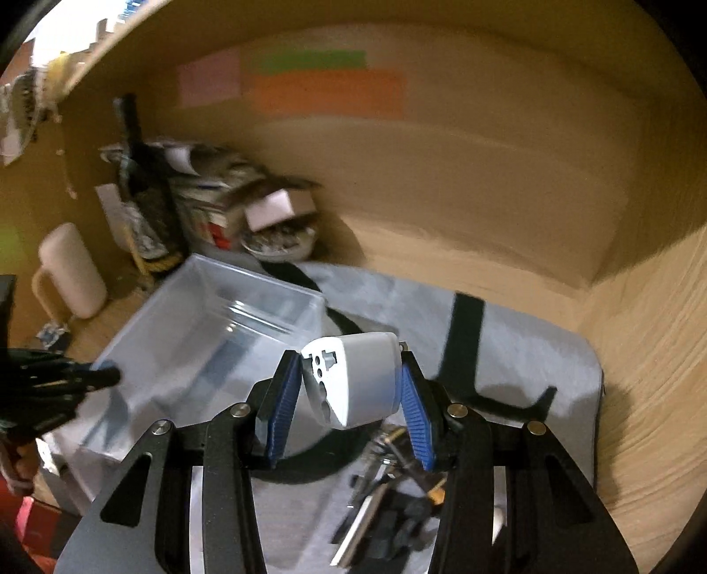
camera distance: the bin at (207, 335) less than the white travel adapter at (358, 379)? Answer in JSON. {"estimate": false}
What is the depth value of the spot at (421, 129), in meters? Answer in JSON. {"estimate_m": 0.27}
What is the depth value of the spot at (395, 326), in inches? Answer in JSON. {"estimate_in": 12}
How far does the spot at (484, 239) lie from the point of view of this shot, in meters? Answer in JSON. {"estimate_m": 0.33}
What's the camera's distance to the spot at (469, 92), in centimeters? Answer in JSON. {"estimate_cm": 22}
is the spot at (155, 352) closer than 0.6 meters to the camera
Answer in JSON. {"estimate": true}
